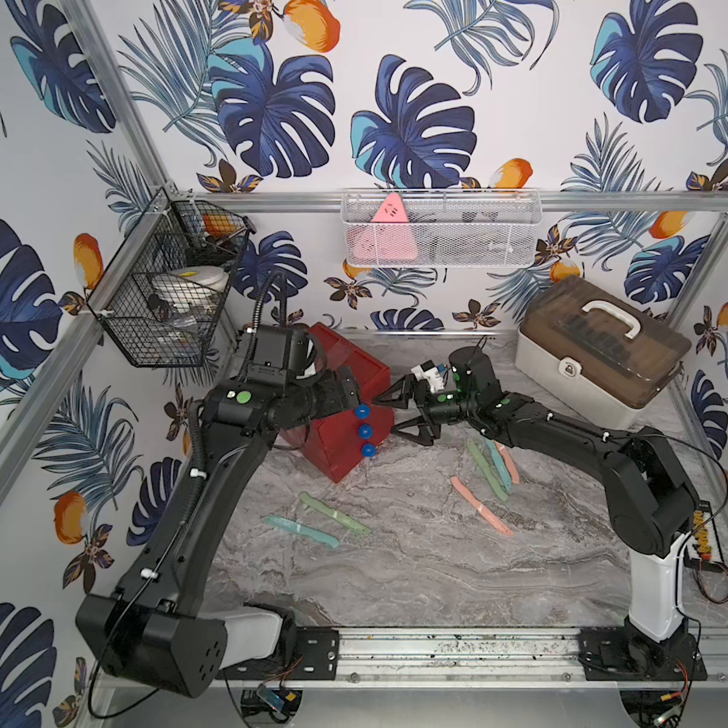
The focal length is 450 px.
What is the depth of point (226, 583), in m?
0.84
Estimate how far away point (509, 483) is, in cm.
96.1
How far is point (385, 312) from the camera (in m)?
1.23
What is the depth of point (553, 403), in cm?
110.2
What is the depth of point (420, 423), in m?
0.79
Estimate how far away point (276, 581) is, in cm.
84.1
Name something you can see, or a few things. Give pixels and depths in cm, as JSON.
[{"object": "pink triangle item", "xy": [389, 241], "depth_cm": 89.4}, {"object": "black wire basket", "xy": [162, 301], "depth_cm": 84.1}]
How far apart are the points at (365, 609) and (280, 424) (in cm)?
47.0
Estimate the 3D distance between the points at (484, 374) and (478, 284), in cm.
50.2
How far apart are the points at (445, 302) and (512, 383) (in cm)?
27.7
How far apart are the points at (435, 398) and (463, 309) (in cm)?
51.3
